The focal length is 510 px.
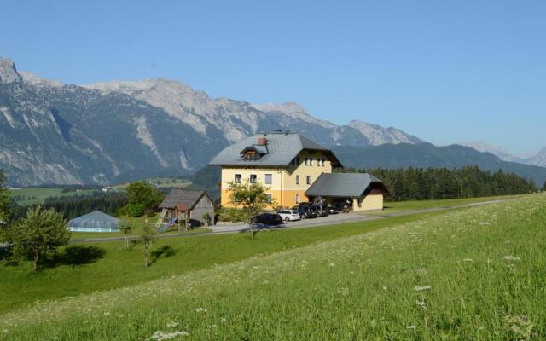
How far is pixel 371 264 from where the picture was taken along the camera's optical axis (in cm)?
1670

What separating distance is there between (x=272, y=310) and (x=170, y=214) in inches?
2598

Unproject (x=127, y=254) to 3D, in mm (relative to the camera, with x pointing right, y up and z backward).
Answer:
(-14481, -8366, -50438)

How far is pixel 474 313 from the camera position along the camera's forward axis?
8.01 m

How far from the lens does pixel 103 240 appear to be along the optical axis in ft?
181

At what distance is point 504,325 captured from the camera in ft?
23.3

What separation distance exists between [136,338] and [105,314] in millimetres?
4495

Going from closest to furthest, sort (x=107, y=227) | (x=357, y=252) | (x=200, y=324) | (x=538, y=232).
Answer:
(x=200, y=324) < (x=538, y=232) < (x=357, y=252) < (x=107, y=227)

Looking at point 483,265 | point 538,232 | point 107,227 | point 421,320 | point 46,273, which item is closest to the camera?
point 421,320

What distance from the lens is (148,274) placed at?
4253 centimetres

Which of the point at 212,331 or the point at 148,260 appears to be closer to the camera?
the point at 212,331

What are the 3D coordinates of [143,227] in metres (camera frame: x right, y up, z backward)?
(-12.18, -5.35, -47.75)

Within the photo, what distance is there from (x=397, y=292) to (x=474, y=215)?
2092 centimetres

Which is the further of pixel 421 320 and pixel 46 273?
pixel 46 273

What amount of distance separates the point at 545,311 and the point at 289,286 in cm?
793

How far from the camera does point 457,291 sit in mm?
9258

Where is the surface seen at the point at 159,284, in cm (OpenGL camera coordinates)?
(-613, -617, -2745)

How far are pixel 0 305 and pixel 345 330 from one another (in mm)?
36307

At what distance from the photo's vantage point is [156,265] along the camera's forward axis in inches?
1822

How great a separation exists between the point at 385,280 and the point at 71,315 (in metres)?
10.2

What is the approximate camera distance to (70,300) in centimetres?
2948

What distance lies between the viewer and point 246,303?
11.5m

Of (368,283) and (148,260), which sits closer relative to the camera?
(368,283)
